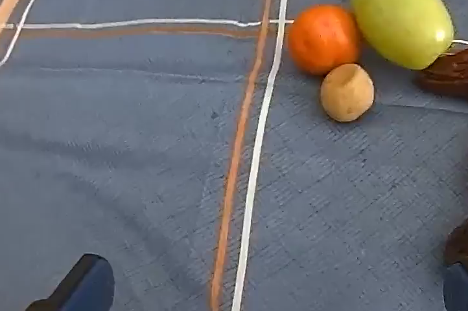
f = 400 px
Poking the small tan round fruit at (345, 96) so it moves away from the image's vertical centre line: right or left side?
Left.

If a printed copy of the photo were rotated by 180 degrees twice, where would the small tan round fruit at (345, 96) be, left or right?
Right.

